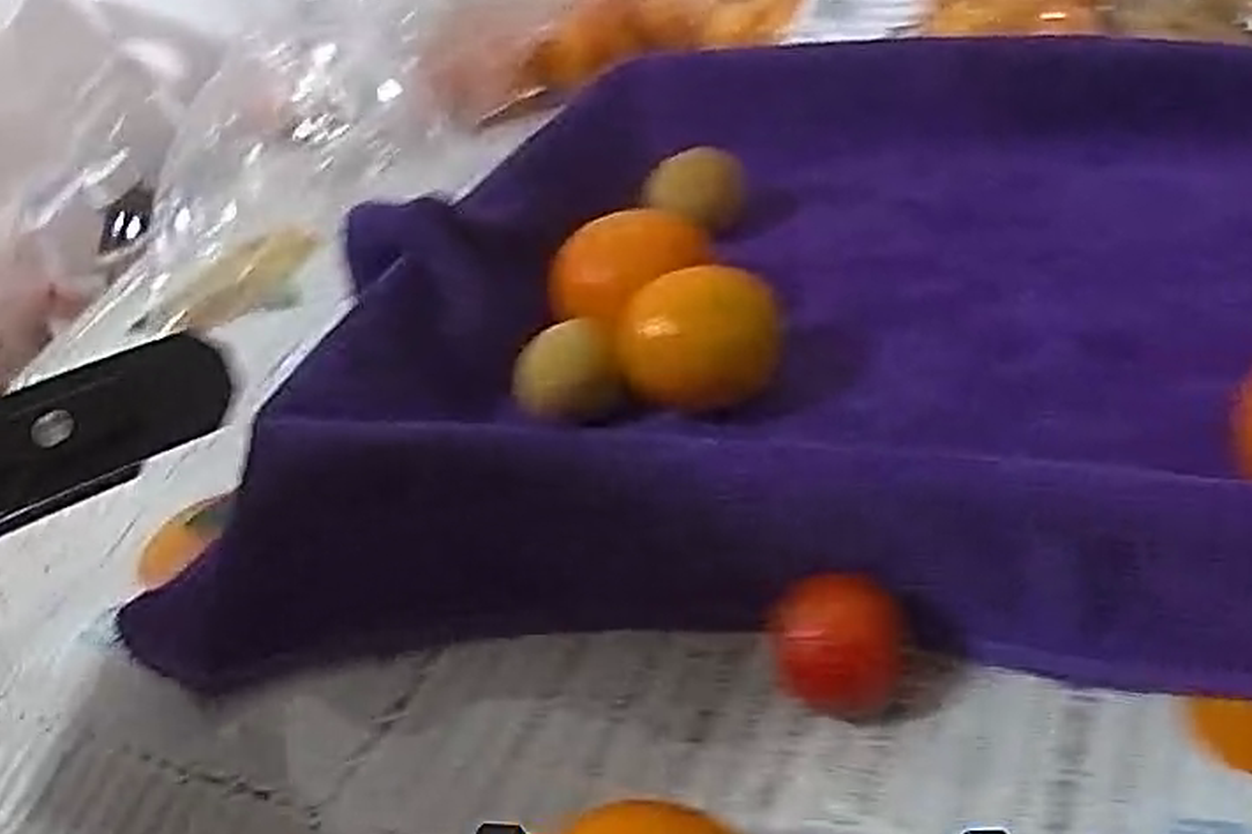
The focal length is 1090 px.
### What distance separates the small red fruit at (838, 625) from the camera in centimetres?
17.1

### What's the grasp width for the small red fruit at (838, 625) in centimetres?
2.1

